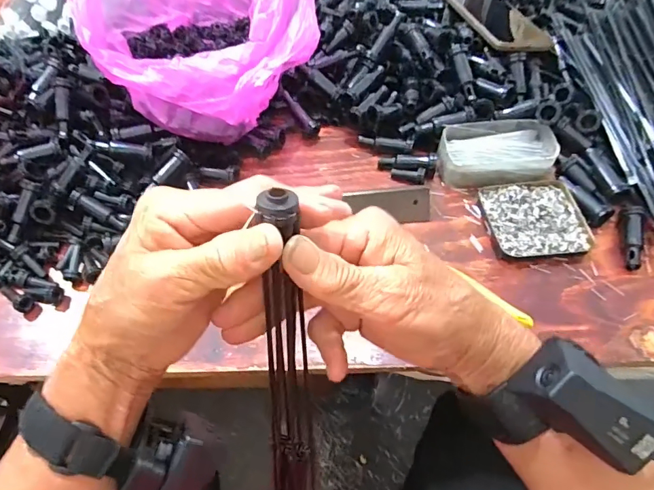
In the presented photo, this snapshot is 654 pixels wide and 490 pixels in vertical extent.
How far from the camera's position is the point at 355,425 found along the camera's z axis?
1.03m

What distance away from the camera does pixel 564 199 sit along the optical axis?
0.51 metres

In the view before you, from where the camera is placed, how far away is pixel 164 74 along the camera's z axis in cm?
46.8

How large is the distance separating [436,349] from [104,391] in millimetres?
171

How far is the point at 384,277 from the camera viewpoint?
219mm

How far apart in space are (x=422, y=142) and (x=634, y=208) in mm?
229

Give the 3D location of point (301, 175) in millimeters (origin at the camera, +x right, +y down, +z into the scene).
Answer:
(-31, -80, 542)

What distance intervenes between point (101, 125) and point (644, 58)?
61.7 cm

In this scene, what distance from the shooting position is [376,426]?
103.8 centimetres

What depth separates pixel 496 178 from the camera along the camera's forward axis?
1.708ft

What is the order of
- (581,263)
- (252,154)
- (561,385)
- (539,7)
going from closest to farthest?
(561,385) → (581,263) → (252,154) → (539,7)

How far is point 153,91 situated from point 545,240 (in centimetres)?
43.0

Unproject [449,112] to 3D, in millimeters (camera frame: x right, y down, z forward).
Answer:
(139, -150, 546)

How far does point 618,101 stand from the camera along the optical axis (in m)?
0.54

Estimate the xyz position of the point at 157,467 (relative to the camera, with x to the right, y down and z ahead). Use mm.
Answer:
(-89, 117, 223)

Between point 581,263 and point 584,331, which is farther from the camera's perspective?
point 581,263

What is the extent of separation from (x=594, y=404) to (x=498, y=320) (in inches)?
2.30

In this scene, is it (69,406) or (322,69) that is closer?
(69,406)

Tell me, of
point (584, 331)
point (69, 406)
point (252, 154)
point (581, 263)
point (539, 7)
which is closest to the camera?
point (69, 406)

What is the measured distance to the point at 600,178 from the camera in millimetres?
504

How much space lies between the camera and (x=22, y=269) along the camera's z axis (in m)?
0.45

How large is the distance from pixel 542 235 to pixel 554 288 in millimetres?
62

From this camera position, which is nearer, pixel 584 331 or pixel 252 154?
pixel 584 331
